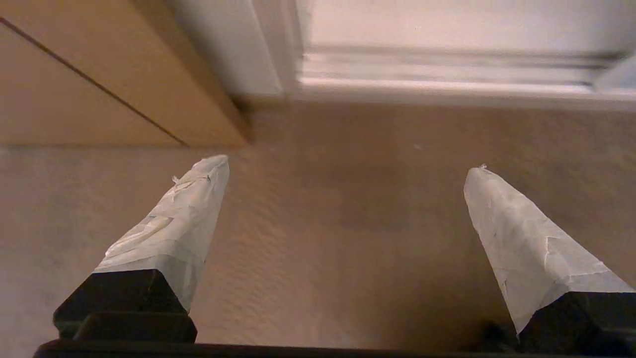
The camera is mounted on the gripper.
> distance camera the spot at pixel (79, 17)
33.5 centimetres
> I want to know how far the spot at pixel (31, 119) is from the camera.
63.0 centimetres
> Does the spot at pixel (486, 19) lie beyond 100 centimetres of the camera?
No
> how far is it the spot at pixel (31, 119) to the spot at pixel (304, 81)
56.6 centimetres
> Work out how far the spot at pixel (106, 192) is from the camera's viewpoint.
80.6 centimetres
> How far away from the viewer does the spot at pixel (553, 38) sit?
76.7 centimetres
